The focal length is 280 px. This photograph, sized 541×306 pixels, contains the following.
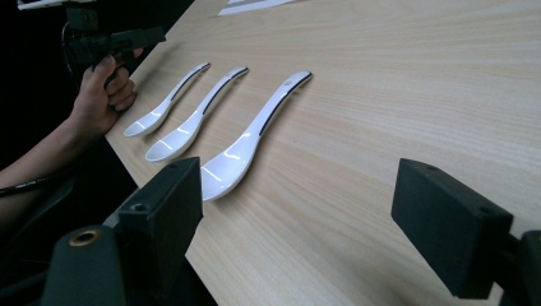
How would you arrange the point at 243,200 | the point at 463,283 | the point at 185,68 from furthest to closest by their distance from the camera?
1. the point at 185,68
2. the point at 243,200
3. the point at 463,283

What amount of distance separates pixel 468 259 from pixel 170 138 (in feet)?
0.831

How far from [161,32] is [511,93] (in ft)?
1.552

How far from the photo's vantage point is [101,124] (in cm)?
43.5

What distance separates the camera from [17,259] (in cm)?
39.5

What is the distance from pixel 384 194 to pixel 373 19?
0.488 ft

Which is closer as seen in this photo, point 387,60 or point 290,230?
point 290,230

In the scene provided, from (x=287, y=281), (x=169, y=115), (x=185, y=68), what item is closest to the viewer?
(x=287, y=281)

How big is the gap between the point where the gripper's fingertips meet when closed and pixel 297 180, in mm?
62

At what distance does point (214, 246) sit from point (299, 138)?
0.301 feet

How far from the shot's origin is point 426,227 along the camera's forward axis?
0.080m

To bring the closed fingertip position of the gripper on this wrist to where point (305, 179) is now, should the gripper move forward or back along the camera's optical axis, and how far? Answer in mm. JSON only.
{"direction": "forward", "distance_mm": 58}

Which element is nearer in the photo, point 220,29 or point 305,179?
point 305,179

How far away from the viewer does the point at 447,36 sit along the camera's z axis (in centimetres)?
16.6

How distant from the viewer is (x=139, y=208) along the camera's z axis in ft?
0.218

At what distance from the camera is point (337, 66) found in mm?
210

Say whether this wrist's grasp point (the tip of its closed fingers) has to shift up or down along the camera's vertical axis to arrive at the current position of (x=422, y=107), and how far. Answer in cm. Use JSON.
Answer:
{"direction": "up", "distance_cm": 3.1}

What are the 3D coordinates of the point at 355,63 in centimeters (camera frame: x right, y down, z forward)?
(6.2, -6.5, 20.0)

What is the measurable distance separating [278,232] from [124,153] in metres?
0.283

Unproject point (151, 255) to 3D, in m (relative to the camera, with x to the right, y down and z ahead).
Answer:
(-0.028, 0.024, 0.065)

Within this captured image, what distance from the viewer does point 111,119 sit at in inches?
17.49

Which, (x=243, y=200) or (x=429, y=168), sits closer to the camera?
(x=429, y=168)

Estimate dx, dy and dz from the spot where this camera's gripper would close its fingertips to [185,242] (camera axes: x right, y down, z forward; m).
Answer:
(-0.034, 0.020, -0.029)

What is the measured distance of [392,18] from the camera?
0.667ft

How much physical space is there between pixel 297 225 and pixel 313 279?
3.1 cm

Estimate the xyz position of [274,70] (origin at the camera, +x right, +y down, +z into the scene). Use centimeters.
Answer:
(0.5, -7.6, 25.8)

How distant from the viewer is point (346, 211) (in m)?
0.144
